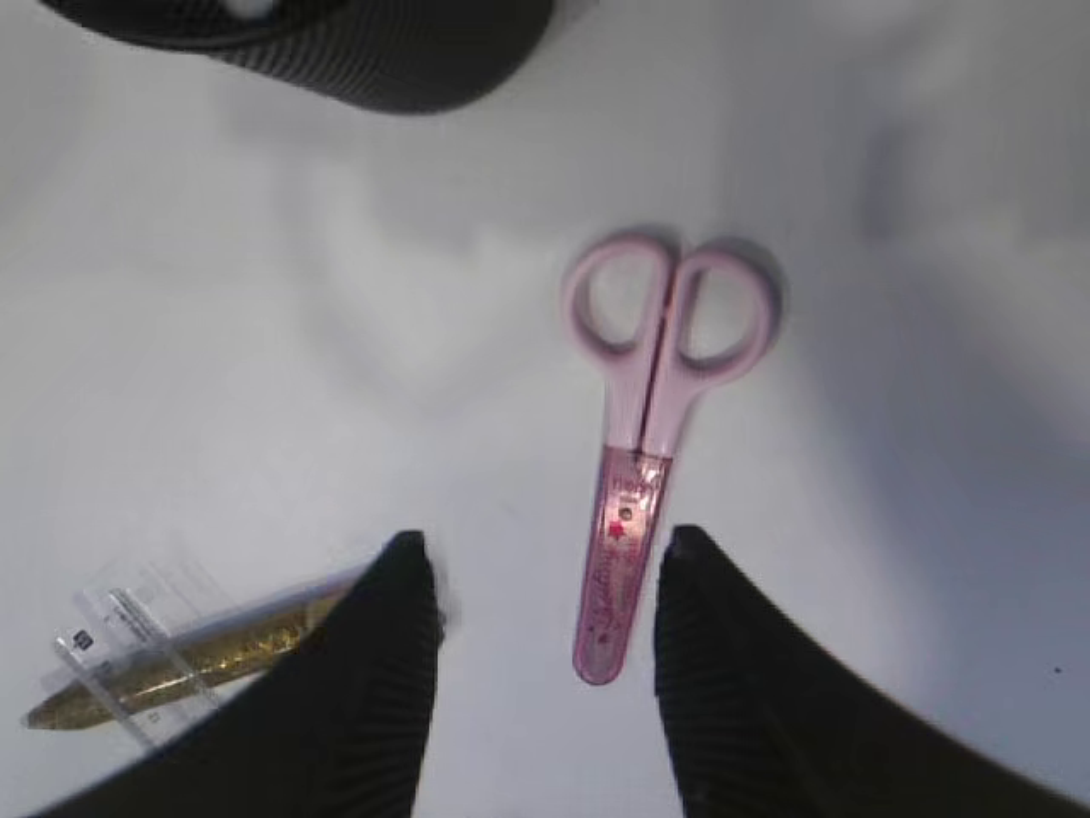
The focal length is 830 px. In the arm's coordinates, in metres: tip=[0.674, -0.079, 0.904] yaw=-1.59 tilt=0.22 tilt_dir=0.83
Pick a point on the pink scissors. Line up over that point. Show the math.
Pink scissors: pixel (646, 462)
Spot straight below the gripper: (597, 367)
Error right in the picture ≈ 0.013 m
Error up in the picture ≈ -0.025 m
Picture right, in the arm's axes = (cos(yaw), sin(yaw)) = (cos(-1.59), sin(-1.59)) = (-0.019, -1.000)
Picture up, in the arm's axes = (-sin(yaw), cos(yaw)) = (1.000, -0.019)
Move = error right × picture right + error up × picture up = 0.013 × (-0.019, -1.000) + (-0.025) × (1.000, -0.019) = (-0.025, -0.013) m
Goal = tip + move = (0.674, -0.079) + (-0.025, -0.013) = (0.649, -0.092) m
Distance to move = √((-0.025)² + (-0.013)²) = 0.028 m
Lined up to begin with (within 0.02 m)? 0.028 ≥ 0.02, so no
